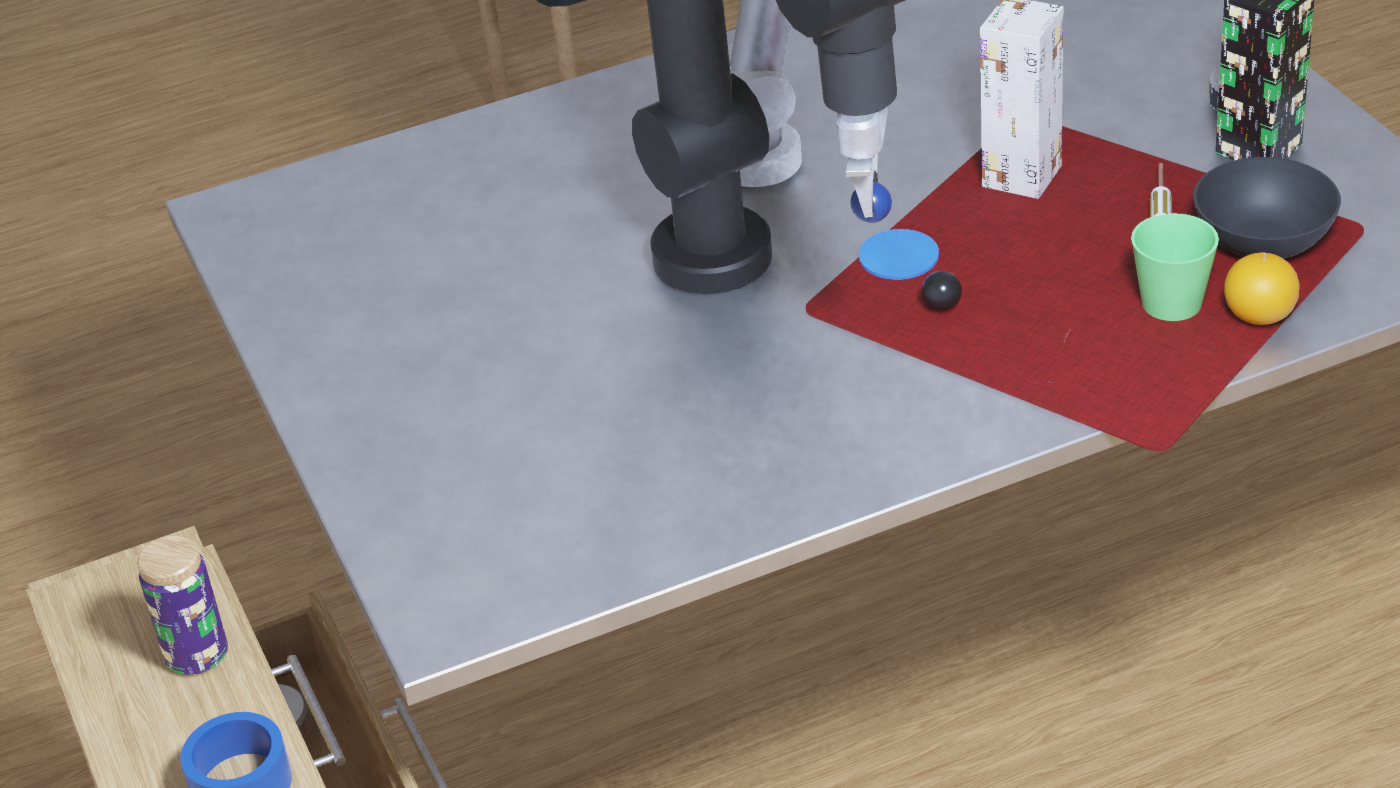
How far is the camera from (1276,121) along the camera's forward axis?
108.49 inches

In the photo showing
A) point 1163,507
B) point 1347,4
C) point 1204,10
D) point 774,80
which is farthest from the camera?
point 1347,4

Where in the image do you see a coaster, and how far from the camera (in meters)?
[898, 254], 2.723 meters

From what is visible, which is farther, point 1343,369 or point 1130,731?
point 1343,369

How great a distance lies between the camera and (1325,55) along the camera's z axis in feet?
14.062

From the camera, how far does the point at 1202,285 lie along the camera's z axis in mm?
2575

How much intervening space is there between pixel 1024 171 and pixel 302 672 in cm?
96.3

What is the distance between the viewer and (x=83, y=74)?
180.44 inches

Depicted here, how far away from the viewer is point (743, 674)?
10.683 ft

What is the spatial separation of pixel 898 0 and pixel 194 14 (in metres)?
2.752

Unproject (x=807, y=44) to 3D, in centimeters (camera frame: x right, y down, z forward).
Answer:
(13.4, -43.5, 308.9)

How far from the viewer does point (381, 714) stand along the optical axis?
8.788 ft

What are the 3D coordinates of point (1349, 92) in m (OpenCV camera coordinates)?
(1.096, -0.509, 4.192)

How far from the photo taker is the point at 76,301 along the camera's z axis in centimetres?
402.9

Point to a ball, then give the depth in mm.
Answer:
[941, 290], 2616 mm

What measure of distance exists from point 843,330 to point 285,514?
4.027ft

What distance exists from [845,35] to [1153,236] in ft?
1.742

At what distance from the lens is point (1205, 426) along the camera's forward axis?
3.561 metres

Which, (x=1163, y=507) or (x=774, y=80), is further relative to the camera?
(x=1163, y=507)
